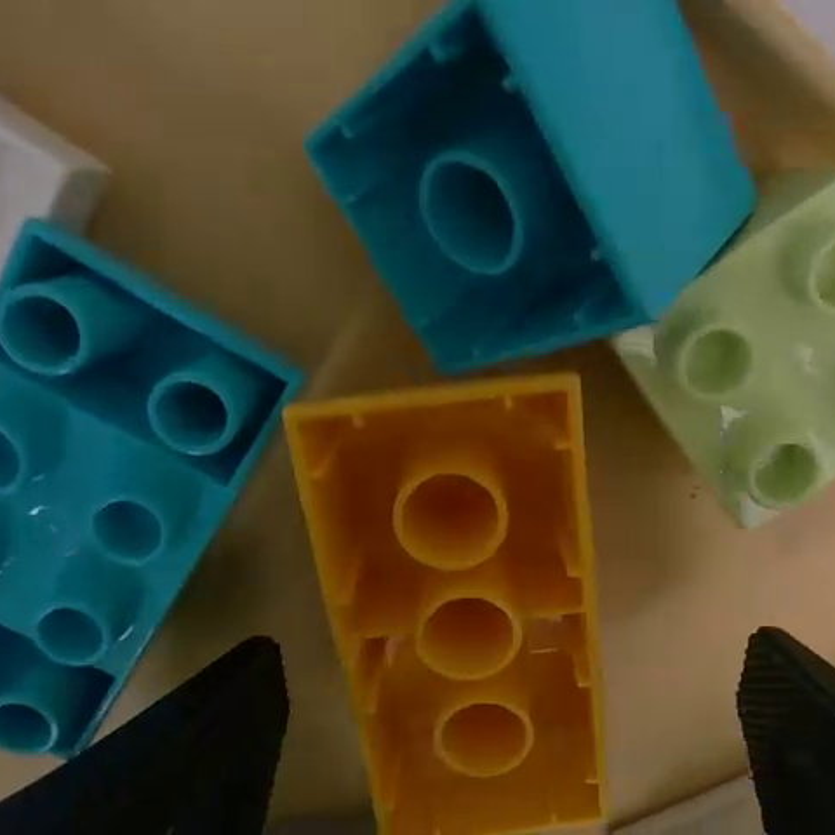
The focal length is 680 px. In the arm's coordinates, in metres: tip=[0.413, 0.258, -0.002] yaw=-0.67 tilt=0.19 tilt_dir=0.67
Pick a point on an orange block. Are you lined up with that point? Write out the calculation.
Orange block: pixel (550, 764)
Going straight down, the gripper lands at: (515, 670)
Error right in the image: about 0.005 m
Error up in the image: about -0.013 m
Image right, in the arm's axes = (cos(yaw), sin(yaw)) = (cos(-0.67), sin(-0.67)) = (0.784, -0.621)
Image up, in the arm's axes = (-sin(yaw), cos(yaw)) = (0.621, 0.784)
Move = error right * image right + error up * image up = 0.005 * (0.784, -0.621) + (-0.013) * (0.621, 0.784) = (-0.004, -0.013) m
Target = tip + move = (0.413, 0.258) + (-0.004, -0.013) = (0.409, 0.245) m
Length of the move = sqrt((-0.004)^2 + (-0.013)^2) = 0.014 m
Lined up (within 0.02 m)? 0.014 < 0.02, so yes
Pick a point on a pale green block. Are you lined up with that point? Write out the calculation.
Pale green block: pixel (809, 355)
Going straight down, the gripper lands at: (515, 670)
Error right in the image: about 0.032 m
Error up in the image: about 0.045 m
Image right, in the arm's axes = (cos(yaw), sin(yaw)) = (cos(-0.67), sin(-0.67)) = (0.784, -0.621)
Image up, in the arm's axes = (-sin(yaw), cos(yaw)) = (0.621, 0.784)
Move = error right * image right + error up * image up = 0.032 * (0.784, -0.621) + 0.045 * (0.621, 0.784) = (0.053, 0.015) m
Target = tip + move = (0.413, 0.258) + (0.053, 0.015) = (0.466, 0.273) m
Length of the move = sqrt(0.053^2 + 0.015^2) = 0.055 m
Lined up (within 0.02 m)? 0.055 >= 0.02, so no
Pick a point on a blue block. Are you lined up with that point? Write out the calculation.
Blue block: pixel (637, 140)
Going straight down, the gripper lands at: (515, 670)
Error right in the image: about 0.011 m
Error up in the image: about 0.067 m
Image right, in the arm's axes = (cos(yaw), sin(yaw)) = (cos(-0.67), sin(-0.67)) = (0.784, -0.621)
Image up, in the arm's axes = (-sin(yaw), cos(yaw)) = (0.621, 0.784)
Move = error right * image right + error up * image up = 0.011 * (0.784, -0.621) + 0.067 * (0.621, 0.784) = (0.050, 0.046) m
Target = tip + move = (0.413, 0.258) + (0.050, 0.046) = (0.463, 0.304) m
Length of the move = sqrt(0.050^2 + 0.046^2) = 0.068 m
Lined up (within 0.02 m)? 0.068 >= 0.02, so no
